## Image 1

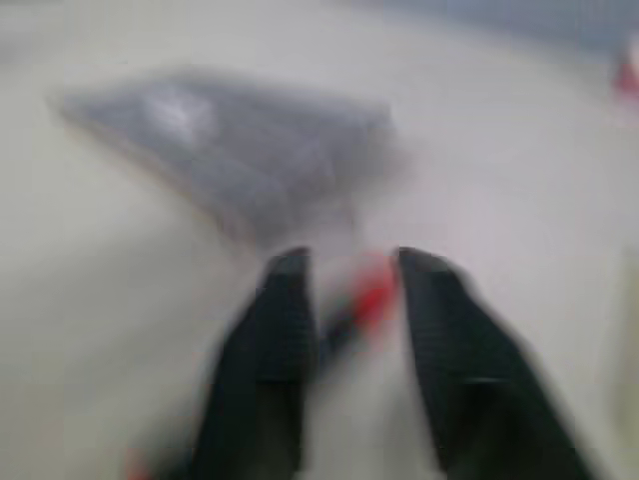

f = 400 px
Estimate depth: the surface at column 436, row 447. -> 0.073 metres.
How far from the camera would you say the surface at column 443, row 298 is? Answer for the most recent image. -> 0.072 metres.
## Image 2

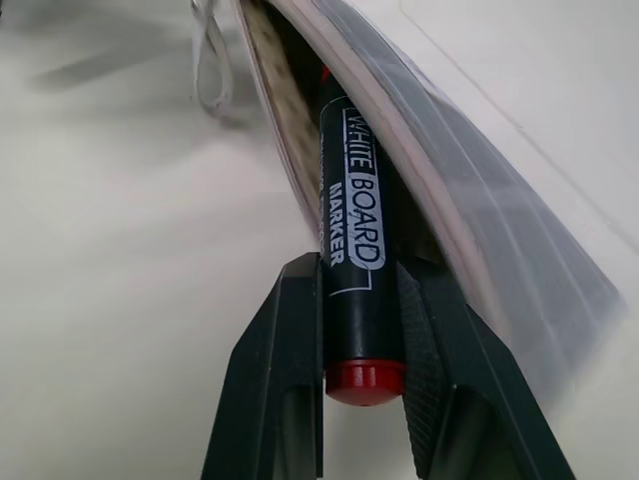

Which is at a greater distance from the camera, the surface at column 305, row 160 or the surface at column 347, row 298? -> The surface at column 305, row 160.
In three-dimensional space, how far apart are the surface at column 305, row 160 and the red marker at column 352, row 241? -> 0.045 metres.
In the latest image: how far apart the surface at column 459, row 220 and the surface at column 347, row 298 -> 0.028 metres.
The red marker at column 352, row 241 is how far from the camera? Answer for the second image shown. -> 0.089 metres.
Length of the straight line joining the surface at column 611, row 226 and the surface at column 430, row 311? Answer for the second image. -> 0.253 metres.
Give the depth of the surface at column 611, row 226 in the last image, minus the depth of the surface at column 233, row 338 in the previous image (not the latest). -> 0.184 metres.
